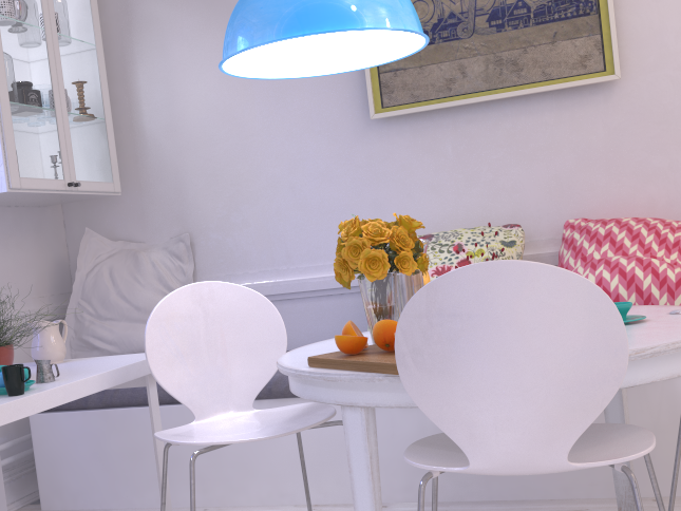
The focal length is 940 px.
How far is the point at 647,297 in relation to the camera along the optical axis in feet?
10.4

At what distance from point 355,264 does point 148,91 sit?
89.6 inches

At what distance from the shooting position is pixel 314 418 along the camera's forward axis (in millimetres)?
2530

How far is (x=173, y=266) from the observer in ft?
13.7

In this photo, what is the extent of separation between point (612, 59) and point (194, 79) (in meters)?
1.75

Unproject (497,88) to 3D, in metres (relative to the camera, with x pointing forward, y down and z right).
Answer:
(3.72, -0.65, 0.61)

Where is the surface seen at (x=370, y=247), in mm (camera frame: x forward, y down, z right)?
(2249, -18, 70)

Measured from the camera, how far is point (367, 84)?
12.7 feet

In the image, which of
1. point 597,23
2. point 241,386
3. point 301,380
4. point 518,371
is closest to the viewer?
point 518,371

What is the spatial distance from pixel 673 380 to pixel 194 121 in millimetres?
2287

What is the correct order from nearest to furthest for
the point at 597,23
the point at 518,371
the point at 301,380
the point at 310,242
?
the point at 518,371
the point at 301,380
the point at 597,23
the point at 310,242

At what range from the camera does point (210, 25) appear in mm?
4111

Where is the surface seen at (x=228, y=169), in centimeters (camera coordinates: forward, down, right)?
(412, -38, -49)

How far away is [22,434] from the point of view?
387 cm

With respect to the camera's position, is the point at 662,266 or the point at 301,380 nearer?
the point at 301,380

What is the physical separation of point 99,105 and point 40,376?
1.79 meters

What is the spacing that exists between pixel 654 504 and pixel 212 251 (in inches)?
83.9

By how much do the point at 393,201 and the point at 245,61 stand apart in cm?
137

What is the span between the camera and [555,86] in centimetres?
365

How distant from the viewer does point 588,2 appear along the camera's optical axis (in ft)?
11.9

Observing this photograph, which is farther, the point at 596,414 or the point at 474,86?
the point at 474,86

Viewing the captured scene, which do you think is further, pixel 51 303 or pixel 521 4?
pixel 51 303

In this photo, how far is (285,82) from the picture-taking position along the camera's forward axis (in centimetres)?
403
